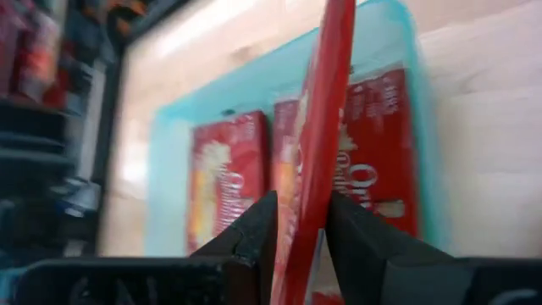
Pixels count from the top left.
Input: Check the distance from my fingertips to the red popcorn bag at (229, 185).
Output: approximately 0.138 metres
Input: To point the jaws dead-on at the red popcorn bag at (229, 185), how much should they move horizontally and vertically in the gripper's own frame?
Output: 0.048 metres to the left; 0.053 metres down
